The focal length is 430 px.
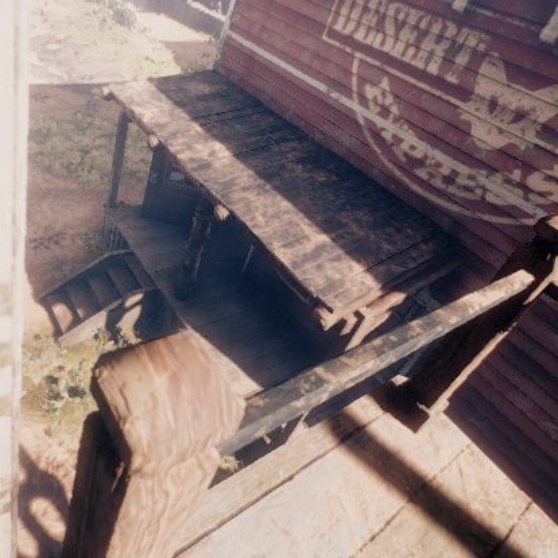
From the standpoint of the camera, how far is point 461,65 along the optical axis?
5.27 meters

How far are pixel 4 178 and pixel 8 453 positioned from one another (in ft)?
1.55

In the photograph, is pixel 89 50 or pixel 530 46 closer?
pixel 530 46

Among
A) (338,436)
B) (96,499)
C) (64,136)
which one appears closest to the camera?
(96,499)

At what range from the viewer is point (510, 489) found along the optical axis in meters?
2.15

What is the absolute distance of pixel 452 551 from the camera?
1811mm

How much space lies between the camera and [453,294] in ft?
19.7

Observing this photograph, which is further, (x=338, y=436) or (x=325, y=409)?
(x=325, y=409)

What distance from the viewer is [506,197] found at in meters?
5.27

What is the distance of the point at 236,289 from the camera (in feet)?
28.2

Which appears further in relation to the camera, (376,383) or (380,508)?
(376,383)

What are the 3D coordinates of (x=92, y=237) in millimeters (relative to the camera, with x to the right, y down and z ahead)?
(-4393, -973, 9705)

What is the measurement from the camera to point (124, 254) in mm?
8388

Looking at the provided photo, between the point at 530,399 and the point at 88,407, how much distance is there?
20.2 ft

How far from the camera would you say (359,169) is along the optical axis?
6.61 meters

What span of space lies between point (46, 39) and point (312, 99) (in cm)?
1413

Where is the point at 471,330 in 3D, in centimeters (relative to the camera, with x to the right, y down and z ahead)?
(79, 21, 190)

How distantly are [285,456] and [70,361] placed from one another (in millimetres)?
6489

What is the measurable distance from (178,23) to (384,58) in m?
19.0

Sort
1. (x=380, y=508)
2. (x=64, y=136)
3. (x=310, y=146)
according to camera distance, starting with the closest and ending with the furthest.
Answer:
(x=380, y=508)
(x=310, y=146)
(x=64, y=136)

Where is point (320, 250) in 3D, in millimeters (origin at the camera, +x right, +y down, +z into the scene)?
(467, -362, 5179)

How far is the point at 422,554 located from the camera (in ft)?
5.76

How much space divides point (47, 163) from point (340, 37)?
877 cm
